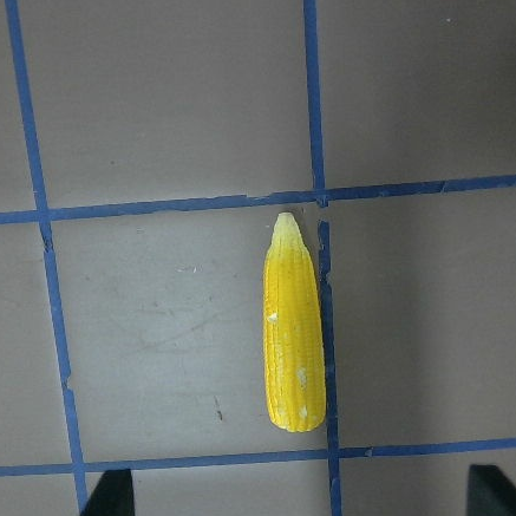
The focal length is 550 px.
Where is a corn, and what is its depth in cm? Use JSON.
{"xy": [293, 347], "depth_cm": 43.9}
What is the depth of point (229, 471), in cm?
51.5
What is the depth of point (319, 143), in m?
0.455
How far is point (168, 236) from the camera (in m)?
0.473
